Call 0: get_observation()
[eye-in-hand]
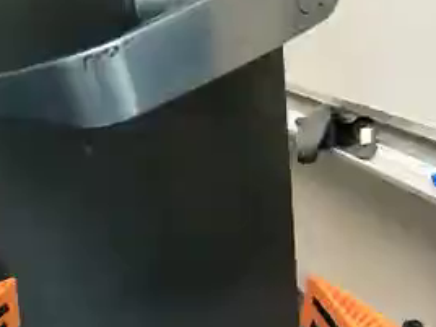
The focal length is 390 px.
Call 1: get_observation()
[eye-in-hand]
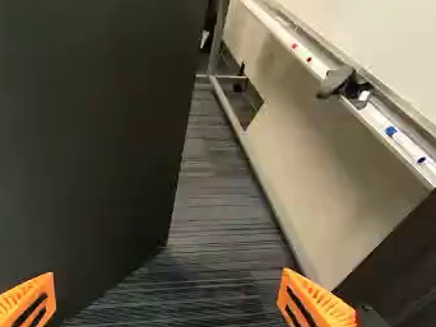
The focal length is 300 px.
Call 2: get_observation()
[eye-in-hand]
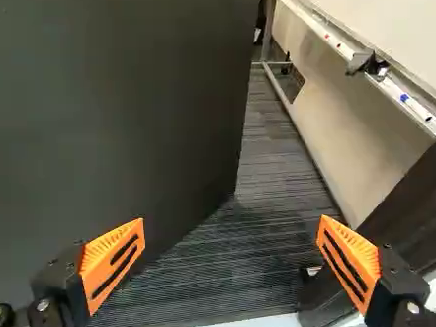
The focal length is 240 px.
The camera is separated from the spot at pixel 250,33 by 68.9 cm.
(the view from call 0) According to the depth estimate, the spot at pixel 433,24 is 56.9 cm from the camera.
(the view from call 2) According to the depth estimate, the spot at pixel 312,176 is 131.3 cm from the camera.
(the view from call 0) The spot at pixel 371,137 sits 70.2 cm from the camera.
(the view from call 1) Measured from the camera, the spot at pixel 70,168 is 58.7 cm away.
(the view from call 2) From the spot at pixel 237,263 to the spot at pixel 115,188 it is 60.5 cm.
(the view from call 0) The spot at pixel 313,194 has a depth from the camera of 109.1 cm.
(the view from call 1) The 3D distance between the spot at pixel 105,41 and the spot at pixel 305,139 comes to 96.4 cm.
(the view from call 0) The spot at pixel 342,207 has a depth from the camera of 98.8 cm.
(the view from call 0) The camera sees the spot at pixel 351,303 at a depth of 16.0 cm.
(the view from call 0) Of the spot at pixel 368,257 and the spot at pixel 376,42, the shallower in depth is the spot at pixel 376,42.
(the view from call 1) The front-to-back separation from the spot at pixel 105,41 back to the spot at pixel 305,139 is 79.7 cm.
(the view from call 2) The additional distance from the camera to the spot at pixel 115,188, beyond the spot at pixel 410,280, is 51.8 cm.
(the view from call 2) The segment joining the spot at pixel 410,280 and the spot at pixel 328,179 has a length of 121.4 cm.
